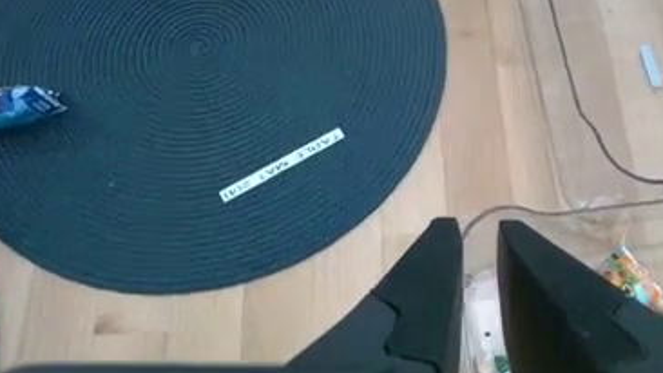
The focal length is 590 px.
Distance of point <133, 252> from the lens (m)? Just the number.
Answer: 0.420
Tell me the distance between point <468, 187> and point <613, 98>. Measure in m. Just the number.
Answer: 0.139
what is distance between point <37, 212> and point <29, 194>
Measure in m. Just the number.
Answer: 0.015
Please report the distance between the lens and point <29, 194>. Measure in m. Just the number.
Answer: 0.444
